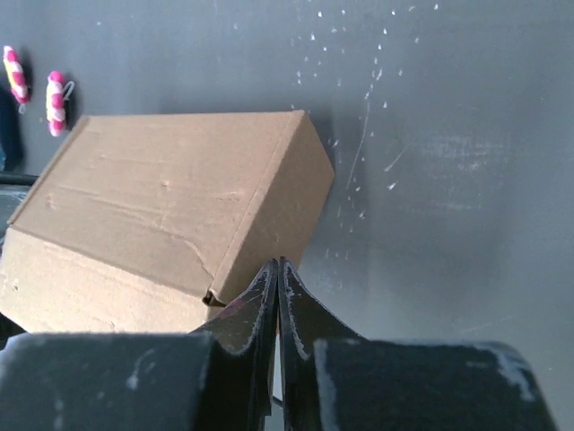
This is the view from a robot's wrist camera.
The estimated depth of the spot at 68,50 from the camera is 0.386 meters.
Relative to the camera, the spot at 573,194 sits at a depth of 0.132 meters.
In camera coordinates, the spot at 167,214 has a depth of 0.159 meters.
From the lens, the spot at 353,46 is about 0.179 meters away.
